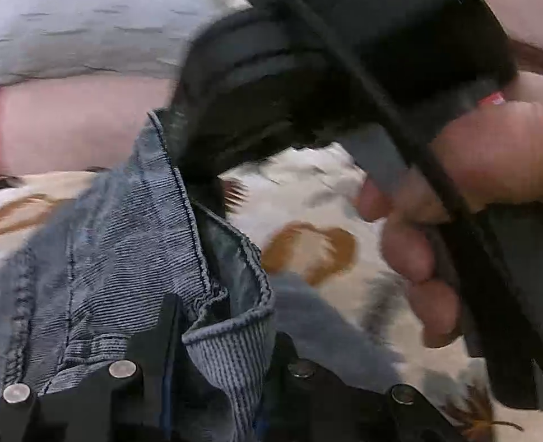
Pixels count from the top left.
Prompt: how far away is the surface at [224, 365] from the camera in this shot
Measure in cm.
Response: Around 8.4 cm.

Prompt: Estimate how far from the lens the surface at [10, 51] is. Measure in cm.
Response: Around 41.3 cm.

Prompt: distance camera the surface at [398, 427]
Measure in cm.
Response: Around 6.5 cm.

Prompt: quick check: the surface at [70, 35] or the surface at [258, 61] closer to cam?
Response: The surface at [258, 61].

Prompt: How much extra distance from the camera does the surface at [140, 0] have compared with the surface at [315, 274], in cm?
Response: Around 12.8 cm.

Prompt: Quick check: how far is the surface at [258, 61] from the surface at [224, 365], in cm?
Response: Around 7.5 cm.

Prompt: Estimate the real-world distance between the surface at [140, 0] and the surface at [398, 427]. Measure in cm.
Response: Around 68.5 cm.

